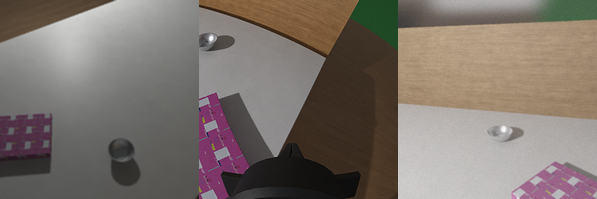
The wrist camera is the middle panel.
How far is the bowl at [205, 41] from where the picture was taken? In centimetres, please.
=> 39.4
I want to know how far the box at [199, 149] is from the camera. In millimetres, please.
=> 205
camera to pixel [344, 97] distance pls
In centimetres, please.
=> 141.5
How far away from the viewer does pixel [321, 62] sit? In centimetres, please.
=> 52.1
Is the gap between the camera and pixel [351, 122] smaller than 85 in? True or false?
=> true
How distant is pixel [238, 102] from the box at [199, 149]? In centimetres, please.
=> 15.0
